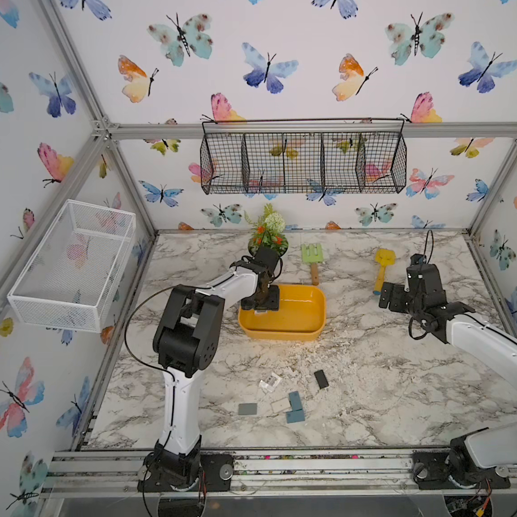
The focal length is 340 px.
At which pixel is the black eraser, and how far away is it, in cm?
(319, 374), 89.7 cm
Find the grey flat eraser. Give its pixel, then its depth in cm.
(243, 408), 84.8 cm
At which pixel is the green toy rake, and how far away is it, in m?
(312, 254), 1.171 m
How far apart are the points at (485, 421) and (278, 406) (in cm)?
50.9
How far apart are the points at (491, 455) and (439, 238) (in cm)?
77.3
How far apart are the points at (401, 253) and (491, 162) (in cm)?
38.8
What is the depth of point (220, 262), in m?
1.150
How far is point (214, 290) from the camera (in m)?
0.610
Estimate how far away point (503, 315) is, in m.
1.045
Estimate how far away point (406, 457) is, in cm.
79.3
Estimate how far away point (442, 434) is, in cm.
80.9
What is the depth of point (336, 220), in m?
1.252
